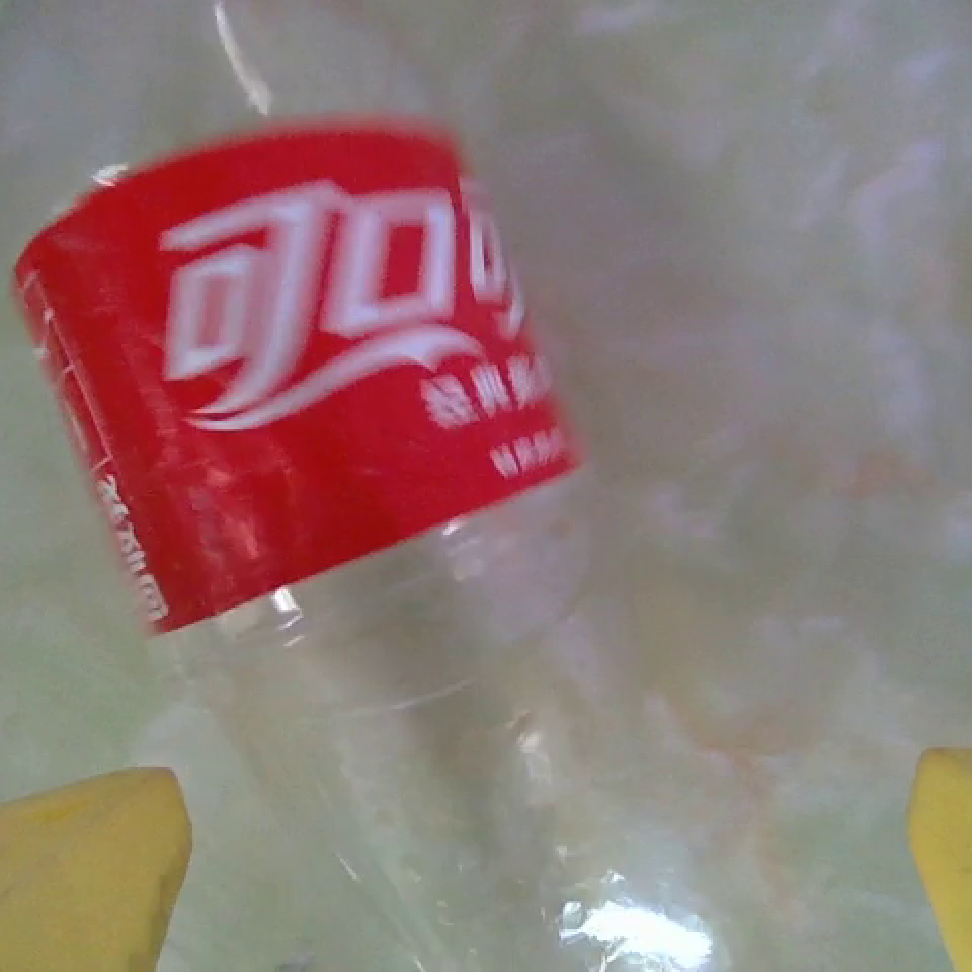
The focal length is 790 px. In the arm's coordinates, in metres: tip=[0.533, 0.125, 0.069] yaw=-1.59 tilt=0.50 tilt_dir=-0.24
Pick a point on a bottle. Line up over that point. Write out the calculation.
Bottle: at (478, 770)
Going straight down, the gripper lands at: (511, 703)
Offset right in the picture ≈ -0.006 m
Offset up in the picture ≈ -0.012 m
Picture right, in the arm's axes = (cos(yaw), sin(yaw)) = (cos(-1.59), sin(-1.59)) = (-0.019, -1.000)
Picture up, in the arm's axes = (-sin(yaw), cos(yaw)) = (1.000, -0.019)
Move = offset right · picture right + offset up · picture up = -0.006 · (-0.019, -1.000) + (-0.012) · (1.000, -0.019) = (-0.012, 0.006) m
New position = tip + move = (0.533, 0.125) + (-0.012, 0.006) = (0.521, 0.131) m
Distance to move = √((-0.012)² + 0.006²) = 0.013 m
Already lined up (within 0.02 m)? 0.013 < 0.02, so yes
